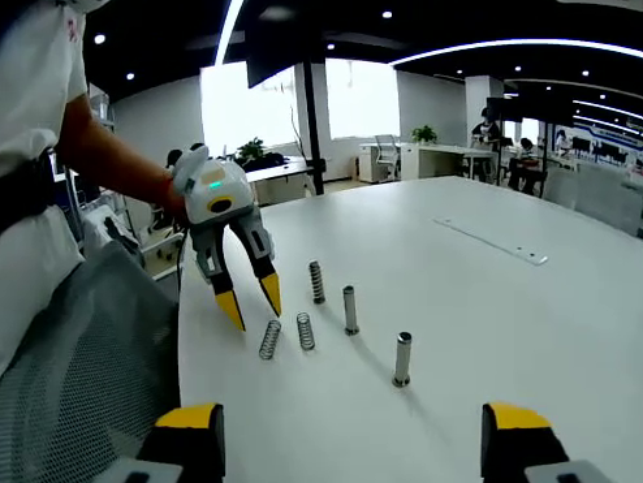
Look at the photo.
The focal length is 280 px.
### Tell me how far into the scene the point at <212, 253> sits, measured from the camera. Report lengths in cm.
30.0

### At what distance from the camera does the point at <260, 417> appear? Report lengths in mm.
204

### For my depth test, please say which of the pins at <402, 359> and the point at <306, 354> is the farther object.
point at <306, 354>

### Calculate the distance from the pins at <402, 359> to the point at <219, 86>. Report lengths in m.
4.883

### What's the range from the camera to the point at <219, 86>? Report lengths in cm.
383.9

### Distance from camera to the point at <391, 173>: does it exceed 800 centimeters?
No.

